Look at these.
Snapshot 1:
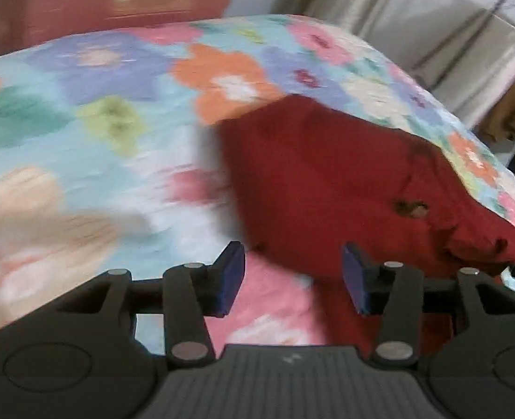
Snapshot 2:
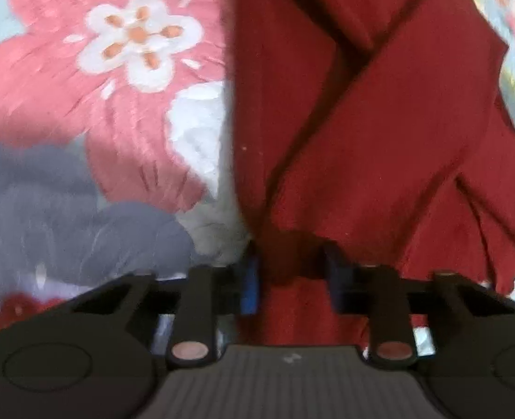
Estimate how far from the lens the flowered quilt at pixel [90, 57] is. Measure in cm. 12.6 centimetres.
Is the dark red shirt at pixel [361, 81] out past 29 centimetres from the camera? No.
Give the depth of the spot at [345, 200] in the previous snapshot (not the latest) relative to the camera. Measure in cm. 33.4 centimetres.
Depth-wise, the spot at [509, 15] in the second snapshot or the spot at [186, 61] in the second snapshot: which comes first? The spot at [186, 61] in the second snapshot.
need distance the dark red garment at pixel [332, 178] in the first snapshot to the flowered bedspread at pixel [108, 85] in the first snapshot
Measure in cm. 24.2 centimetres.
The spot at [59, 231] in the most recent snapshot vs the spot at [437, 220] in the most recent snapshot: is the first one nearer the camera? Yes.
